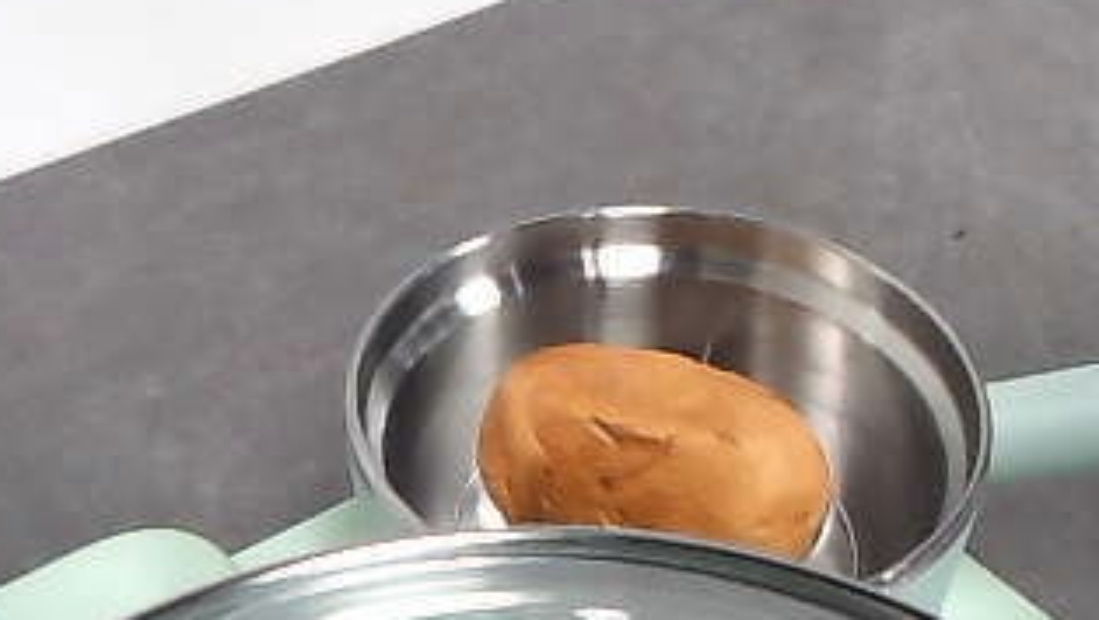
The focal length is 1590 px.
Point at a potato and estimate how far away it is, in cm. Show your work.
Location: (631, 439)
Edges: (484, 422), (828, 467)
Size in the image = √((828 - 484)² + (467 - 422)²) = 347 px
Real size ≈ 8.6 cm
Distance = focal length × real size / size in the image = 1590 × 8.6 / 347 = 39.4 cm
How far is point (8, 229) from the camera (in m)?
0.683
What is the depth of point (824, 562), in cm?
41.5
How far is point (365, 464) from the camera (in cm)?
36.5
